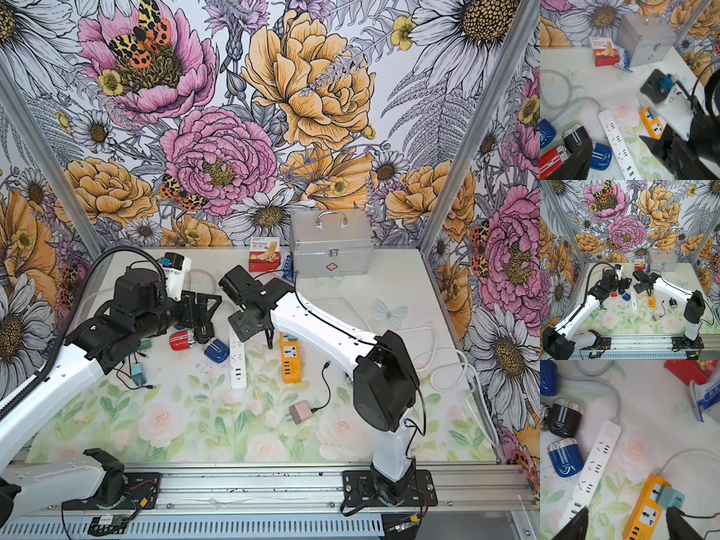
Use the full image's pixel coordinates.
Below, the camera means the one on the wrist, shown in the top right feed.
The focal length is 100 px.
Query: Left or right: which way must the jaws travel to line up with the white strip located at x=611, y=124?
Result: left
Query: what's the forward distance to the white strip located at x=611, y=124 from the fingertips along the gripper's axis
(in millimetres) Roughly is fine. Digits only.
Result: 178
